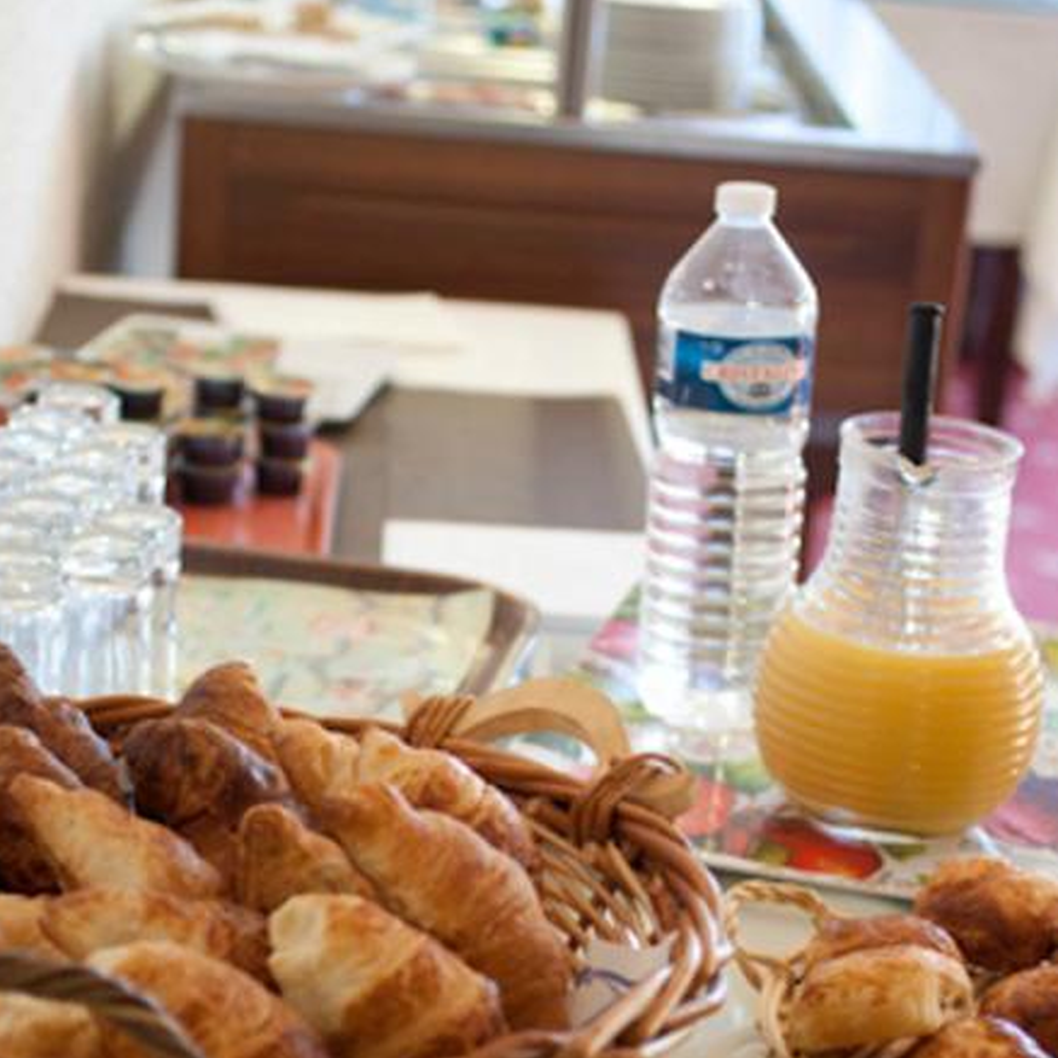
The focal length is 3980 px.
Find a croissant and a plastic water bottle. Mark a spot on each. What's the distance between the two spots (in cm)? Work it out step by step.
Croissant: pixel (460, 897), depth ≈ 154.3 cm
Plastic water bottle: pixel (723, 467), depth ≈ 229.2 cm
Offset across the image ≈ 27.2 cm
Depth offset = 229.2 - 154.3 = 74.9 cm
Total distance = sqrt(offset across the image^2 + depth offset^2) = sqrt(27.2^2 + 74.9^2) = 79.7 cm
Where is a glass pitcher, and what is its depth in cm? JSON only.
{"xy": [904, 641], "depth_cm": 198.2}
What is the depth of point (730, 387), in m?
2.13
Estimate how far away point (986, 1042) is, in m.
1.63
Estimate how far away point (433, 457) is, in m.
2.80
